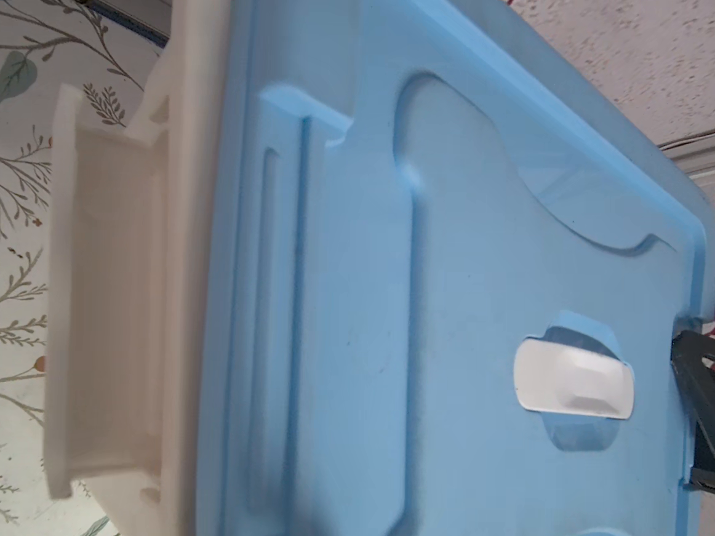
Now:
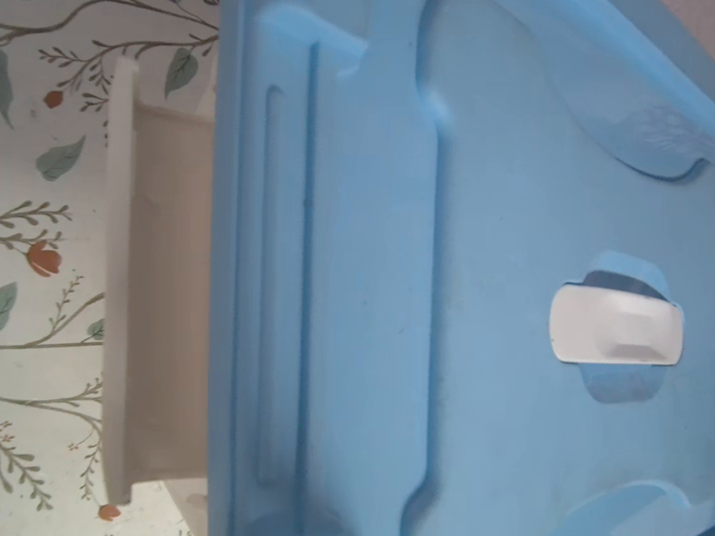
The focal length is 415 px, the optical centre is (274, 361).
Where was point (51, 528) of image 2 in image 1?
out of view
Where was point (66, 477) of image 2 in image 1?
out of view
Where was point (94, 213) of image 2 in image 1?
out of view
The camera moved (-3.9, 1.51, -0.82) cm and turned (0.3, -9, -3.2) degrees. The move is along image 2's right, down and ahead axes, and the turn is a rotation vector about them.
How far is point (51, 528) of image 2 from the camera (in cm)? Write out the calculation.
Match in image 1: out of view, so can't triangulate
Estimated depth ≈ 22.2 cm
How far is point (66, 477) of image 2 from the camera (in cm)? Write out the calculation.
Match in image 1: out of view, so can't triangulate
Estimated depth ≈ 22.5 cm
